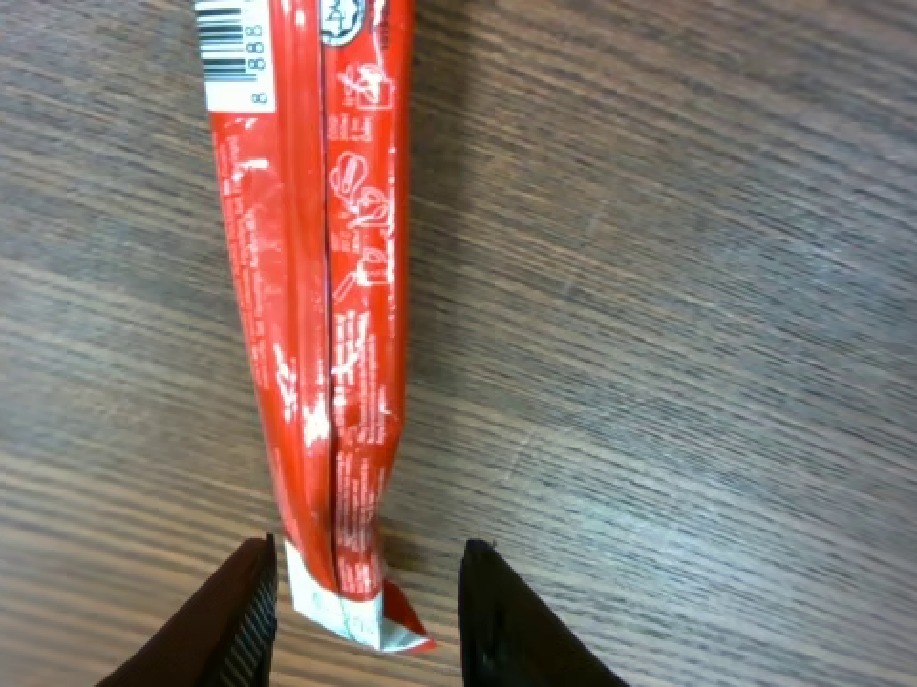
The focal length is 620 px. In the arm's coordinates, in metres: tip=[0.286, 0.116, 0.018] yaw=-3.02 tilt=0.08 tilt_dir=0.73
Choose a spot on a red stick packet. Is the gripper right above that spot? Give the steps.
Red stick packet: at (306, 58)
Going straight down, the gripper lands at: (367, 538)
Error right in the image ≈ -0.008 m
Error up in the image ≈ 0.070 m
Image right, in the arm's axes = (cos(yaw), sin(yaw)) = (cos(-3.02), sin(-3.02)) = (-0.993, -0.121)
Image up, in the arm's axes = (-sin(yaw), cos(yaw)) = (0.121, -0.993)
Move = error right * image right + error up * image up = -0.008 * (-0.993, -0.121) + 0.070 * (0.121, -0.993) = (0.016, -0.069) m
Target = tip + move = (0.286, 0.116) + (0.016, -0.069) = (0.302, 0.047) m
Distance to move = sqrt(0.016^2 + (-0.069)^2) = 0.071 m
Lined up (within 0.02 m)? 0.071 >= 0.02, so no
